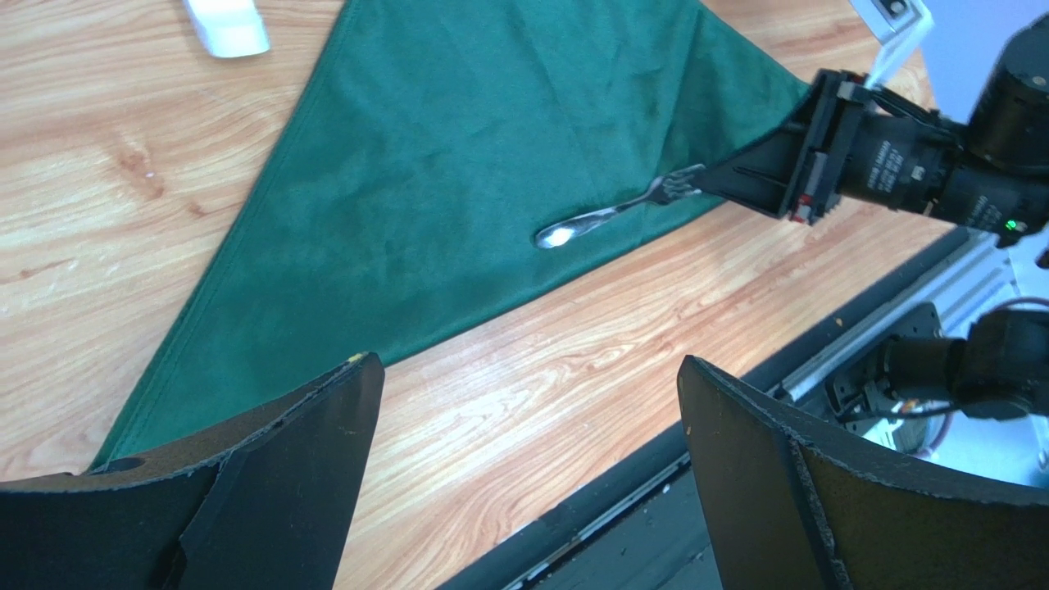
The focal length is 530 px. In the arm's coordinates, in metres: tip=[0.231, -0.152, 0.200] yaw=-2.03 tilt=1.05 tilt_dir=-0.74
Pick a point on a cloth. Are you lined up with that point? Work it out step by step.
Cloth: at (497, 113)
Where the gripper would land if lowered vertically: (390, 360)
Gap right in the image ≈ 0.063 m
Gap up in the image ≈ 0.168 m
Image right, in the arm's axes = (cos(yaw), sin(yaw)) = (cos(-2.03), sin(-2.03)) = (-0.443, -0.896)
Image up, in the arm's axes = (-sin(yaw), cos(yaw)) = (0.896, -0.443)
Move = gap right * image right + gap up * image up = 0.063 * (-0.443, -0.896) + 0.168 * (0.896, -0.443) = (0.123, -0.131) m
Target = tip + move = (0.231, -0.152) + (0.123, -0.131) = (0.354, -0.283) m
Length of the move = sqrt(0.123^2 + (-0.131)^2) = 0.180 m
Lined up (within 0.02 m)? 0.180 >= 0.02, so no
